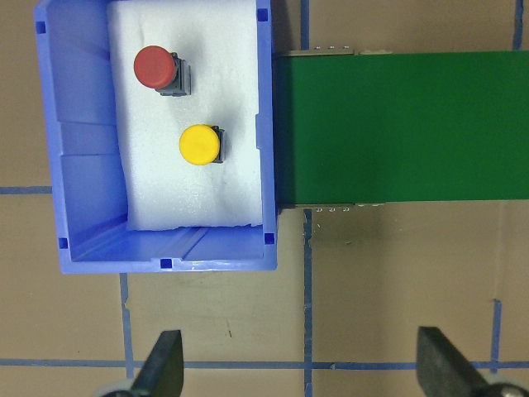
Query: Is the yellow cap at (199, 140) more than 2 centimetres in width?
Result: Yes.
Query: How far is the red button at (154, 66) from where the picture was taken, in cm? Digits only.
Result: 35.3
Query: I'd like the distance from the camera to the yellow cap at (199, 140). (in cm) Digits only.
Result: 36.2
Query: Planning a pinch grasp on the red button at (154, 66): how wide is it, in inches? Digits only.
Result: 1.5
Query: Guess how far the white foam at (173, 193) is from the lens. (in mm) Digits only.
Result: 447
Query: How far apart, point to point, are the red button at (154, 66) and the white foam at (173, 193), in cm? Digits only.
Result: 14.9
